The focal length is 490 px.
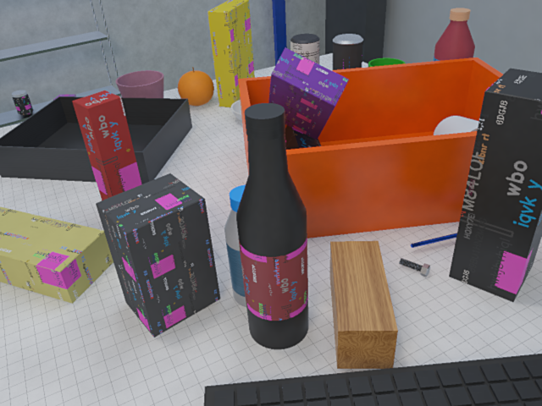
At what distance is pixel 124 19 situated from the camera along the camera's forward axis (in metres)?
2.82

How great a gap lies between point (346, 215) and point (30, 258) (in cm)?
36.0

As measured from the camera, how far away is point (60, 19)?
8.633ft

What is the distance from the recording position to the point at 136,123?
0.92 meters

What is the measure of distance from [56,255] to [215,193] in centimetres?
24.5

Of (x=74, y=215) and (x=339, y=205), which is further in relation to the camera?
(x=74, y=215)

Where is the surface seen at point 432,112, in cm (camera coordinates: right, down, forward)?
(26.6, -14.9, 80.7)

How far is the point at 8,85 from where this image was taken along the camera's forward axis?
103.35 inches

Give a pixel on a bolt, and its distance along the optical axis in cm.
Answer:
(416, 266), 54.1 cm

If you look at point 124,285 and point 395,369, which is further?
point 124,285

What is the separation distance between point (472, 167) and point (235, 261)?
24.3 centimetres

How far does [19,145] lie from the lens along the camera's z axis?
0.82 m

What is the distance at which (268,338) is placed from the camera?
0.46 meters

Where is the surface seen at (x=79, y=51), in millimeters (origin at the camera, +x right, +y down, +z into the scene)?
(-1080, -855, 2754)

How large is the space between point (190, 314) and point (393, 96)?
1.599 ft

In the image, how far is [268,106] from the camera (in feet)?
1.21

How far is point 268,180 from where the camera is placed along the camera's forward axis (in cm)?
37.9

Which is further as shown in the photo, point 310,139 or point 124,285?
point 310,139
